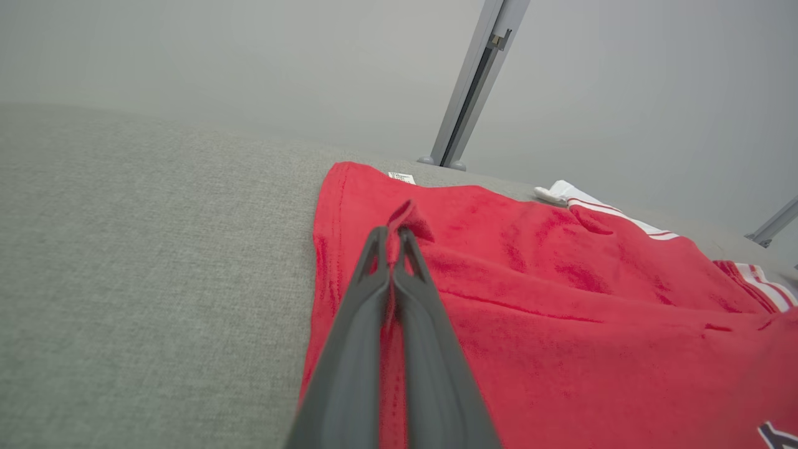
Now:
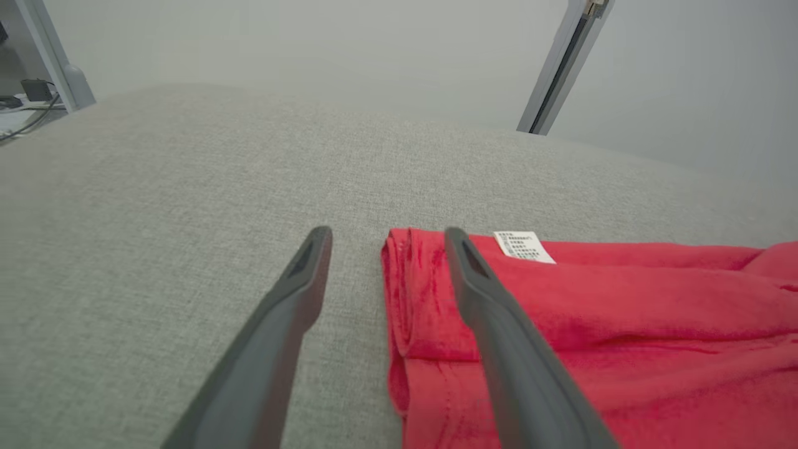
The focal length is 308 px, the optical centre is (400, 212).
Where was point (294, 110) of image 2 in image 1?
[149, 144]
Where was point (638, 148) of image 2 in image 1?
[543, 171]
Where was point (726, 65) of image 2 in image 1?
[614, 97]
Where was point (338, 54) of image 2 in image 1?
[236, 71]
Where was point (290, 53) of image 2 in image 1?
[178, 67]
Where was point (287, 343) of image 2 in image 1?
on the gripper
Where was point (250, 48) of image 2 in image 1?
[129, 60]
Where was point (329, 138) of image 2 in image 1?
[182, 184]
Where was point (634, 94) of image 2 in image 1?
[537, 122]
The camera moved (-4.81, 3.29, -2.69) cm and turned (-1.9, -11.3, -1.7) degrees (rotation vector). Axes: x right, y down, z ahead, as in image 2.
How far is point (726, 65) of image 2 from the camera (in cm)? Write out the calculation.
In image 1: (614, 97)
Lens distortion: too large to triangulate
Depth by eye ~ 53.7 cm
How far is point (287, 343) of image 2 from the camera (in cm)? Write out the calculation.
In image 1: it moves with the camera, so can't triangulate
Depth by eye ~ 6.8 cm
